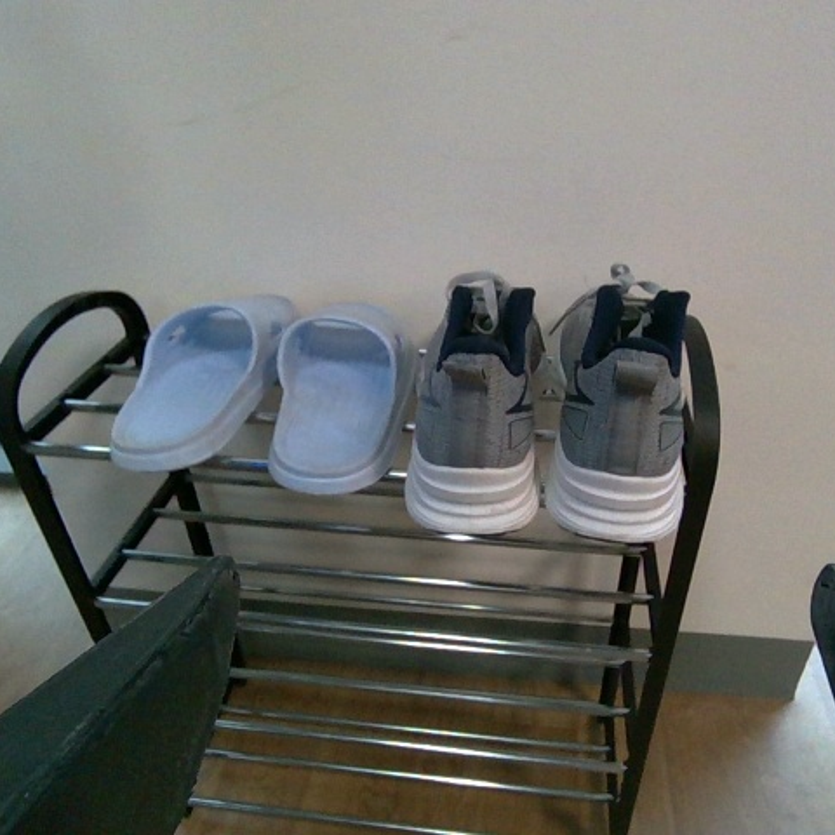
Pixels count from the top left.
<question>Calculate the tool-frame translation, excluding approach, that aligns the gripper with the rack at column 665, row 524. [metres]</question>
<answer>right 0.103, then down 0.178</answer>
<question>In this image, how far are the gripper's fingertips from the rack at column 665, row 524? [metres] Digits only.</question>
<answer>0.315</answer>
